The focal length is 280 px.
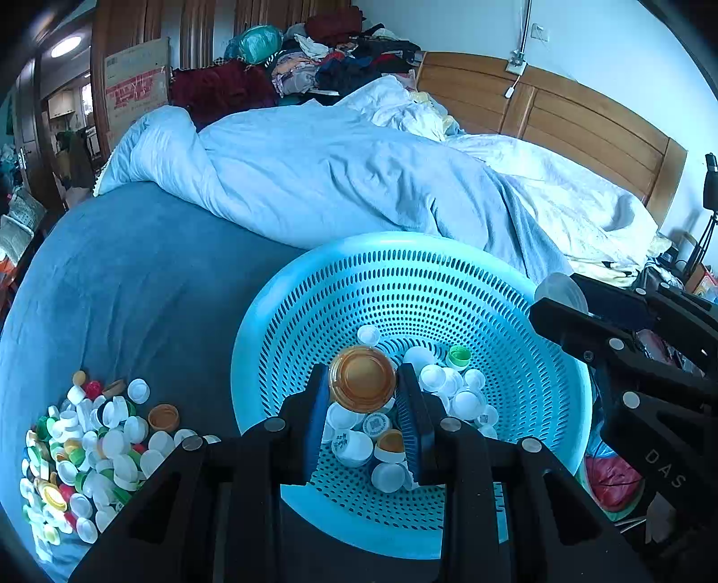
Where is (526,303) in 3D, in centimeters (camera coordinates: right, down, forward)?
(20.9, -0.1, 30.1)

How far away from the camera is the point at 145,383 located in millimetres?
257

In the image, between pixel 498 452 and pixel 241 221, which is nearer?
pixel 498 452

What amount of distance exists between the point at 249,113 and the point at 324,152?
1.963ft

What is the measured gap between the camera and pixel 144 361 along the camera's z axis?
0.960 ft

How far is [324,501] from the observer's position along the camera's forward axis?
144 mm

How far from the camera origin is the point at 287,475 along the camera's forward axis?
64 mm

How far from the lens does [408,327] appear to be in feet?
1.239

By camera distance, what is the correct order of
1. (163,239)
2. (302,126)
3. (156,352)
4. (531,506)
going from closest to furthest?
1. (531,506)
2. (156,352)
3. (163,239)
4. (302,126)

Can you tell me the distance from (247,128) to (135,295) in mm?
752

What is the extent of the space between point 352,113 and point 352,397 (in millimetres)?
1159

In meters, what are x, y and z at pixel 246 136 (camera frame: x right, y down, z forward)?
(-0.380, -0.561, 0.742)

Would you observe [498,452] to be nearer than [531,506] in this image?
No

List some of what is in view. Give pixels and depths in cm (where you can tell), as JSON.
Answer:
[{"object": "dark blue bedspread", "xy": [135, 278], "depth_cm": 40.2}, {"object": "rumpled light blue duvet", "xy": [337, 170], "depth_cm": 54.7}, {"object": "round blue perforated basket", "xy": [516, 323], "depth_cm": 31.4}, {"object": "wooden headboard", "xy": [584, 121]}, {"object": "orange cap", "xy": [362, 379], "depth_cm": 11.6}]

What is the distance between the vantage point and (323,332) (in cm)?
34.0

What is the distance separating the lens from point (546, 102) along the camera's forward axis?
0.686 metres

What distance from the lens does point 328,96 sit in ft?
3.644

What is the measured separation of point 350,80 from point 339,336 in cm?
135.5
